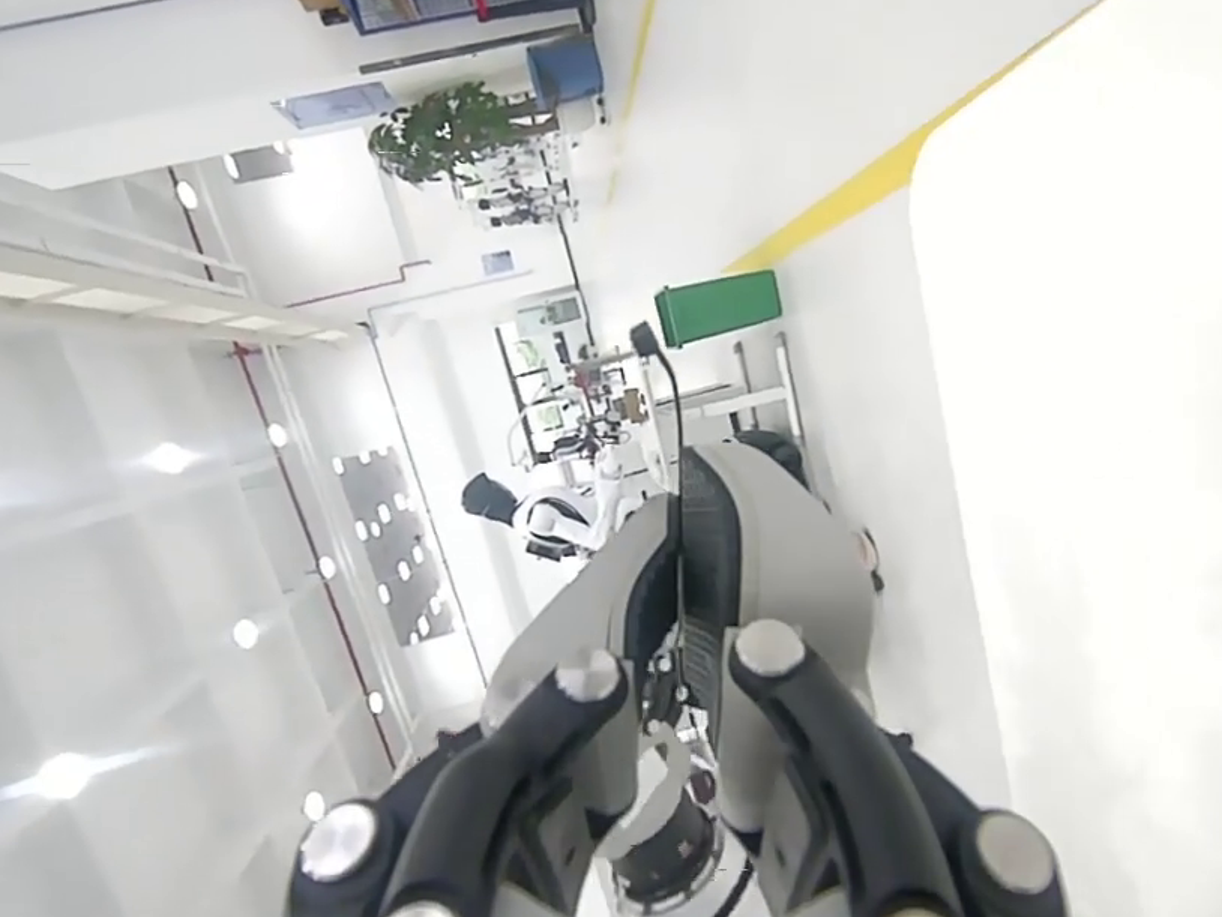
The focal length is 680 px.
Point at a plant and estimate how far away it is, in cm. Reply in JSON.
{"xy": [455, 128], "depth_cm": 517.6}
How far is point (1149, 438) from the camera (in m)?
0.313
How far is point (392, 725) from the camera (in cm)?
730.8
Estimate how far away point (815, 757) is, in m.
0.076
